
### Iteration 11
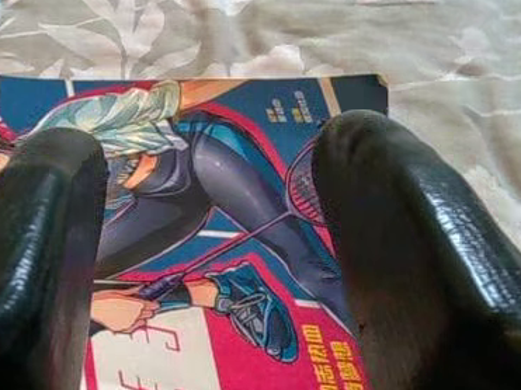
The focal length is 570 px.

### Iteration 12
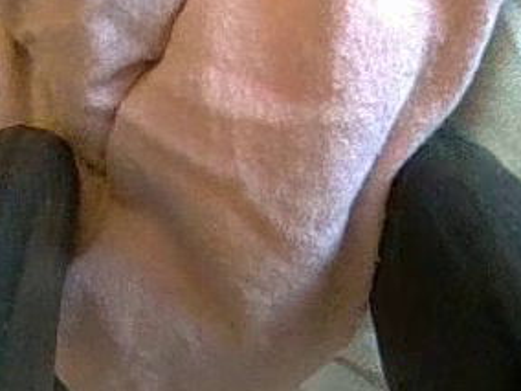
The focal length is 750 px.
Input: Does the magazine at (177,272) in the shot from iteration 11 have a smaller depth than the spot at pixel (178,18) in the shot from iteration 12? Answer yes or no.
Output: No.
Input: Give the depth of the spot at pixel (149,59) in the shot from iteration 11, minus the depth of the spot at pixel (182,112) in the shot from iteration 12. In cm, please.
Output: 20.6
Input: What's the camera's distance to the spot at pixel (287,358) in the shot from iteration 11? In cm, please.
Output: 18.7
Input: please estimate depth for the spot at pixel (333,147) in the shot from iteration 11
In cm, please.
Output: 9.8
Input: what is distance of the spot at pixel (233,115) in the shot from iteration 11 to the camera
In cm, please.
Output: 24.3
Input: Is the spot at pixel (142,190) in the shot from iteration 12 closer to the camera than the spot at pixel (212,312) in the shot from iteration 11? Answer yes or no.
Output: Yes.
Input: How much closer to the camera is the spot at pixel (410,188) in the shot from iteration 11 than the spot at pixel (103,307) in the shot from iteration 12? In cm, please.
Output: 2.3
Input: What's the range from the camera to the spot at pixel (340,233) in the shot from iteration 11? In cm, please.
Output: 9.7
